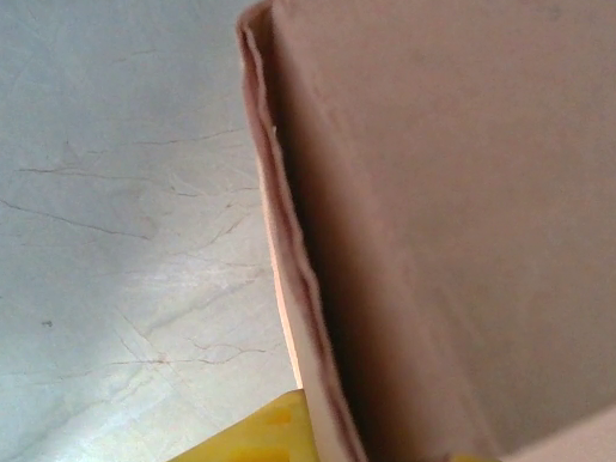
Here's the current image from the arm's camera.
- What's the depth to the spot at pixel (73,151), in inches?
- About 7.5 in
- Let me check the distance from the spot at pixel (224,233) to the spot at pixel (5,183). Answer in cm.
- About 8.8 cm
